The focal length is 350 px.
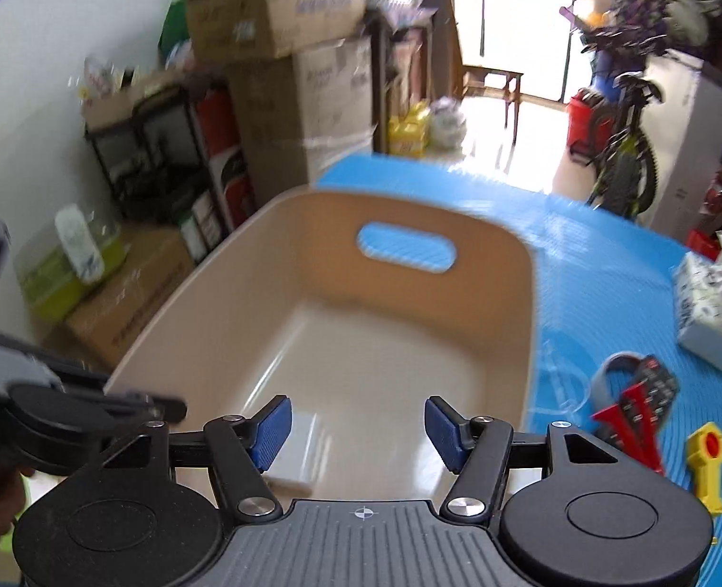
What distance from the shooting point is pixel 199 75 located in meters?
0.823

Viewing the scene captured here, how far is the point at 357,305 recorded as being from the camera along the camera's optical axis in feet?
1.076

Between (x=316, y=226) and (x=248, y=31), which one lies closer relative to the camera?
(x=316, y=226)

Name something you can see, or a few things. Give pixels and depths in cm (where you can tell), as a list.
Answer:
- grey ring (612, 368)
- tub (460, 216): 24.5 cm
- white block (296, 456): 20.8 cm

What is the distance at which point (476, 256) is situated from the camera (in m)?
0.255

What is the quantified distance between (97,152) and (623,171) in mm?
1350

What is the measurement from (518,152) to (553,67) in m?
1.409

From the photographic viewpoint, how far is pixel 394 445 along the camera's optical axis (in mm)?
238

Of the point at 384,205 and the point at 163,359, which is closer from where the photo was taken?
the point at 163,359

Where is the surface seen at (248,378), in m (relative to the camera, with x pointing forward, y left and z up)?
(0.275, 0.093, -0.068)

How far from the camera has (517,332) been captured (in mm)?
202

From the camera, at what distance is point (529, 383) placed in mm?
145

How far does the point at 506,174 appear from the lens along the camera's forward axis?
147.2cm

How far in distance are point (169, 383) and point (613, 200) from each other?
68.4 cm

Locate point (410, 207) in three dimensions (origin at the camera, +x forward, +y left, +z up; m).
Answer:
(0.259, -0.036, 0.064)

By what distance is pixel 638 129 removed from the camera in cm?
64.8

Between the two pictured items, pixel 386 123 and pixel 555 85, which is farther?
pixel 555 85

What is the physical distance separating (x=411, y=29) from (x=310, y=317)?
1.582 meters
